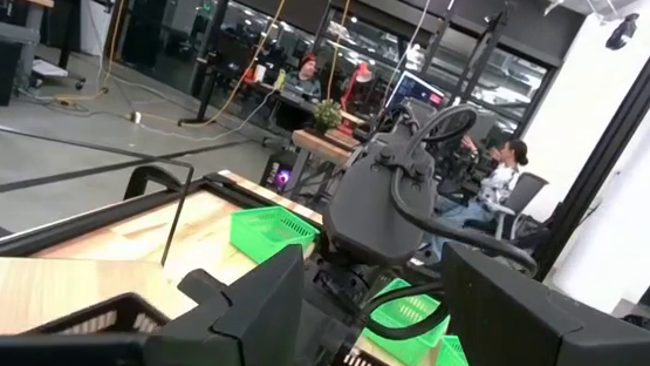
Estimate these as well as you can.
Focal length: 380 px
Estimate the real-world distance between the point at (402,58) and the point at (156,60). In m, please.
~3.002 metres

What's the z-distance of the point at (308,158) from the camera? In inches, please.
~86.2 inches

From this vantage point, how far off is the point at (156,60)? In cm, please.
~477.9 centimetres

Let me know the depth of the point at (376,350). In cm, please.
~55.7 centimetres

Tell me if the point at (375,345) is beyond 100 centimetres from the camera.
no

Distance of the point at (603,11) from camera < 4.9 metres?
yes

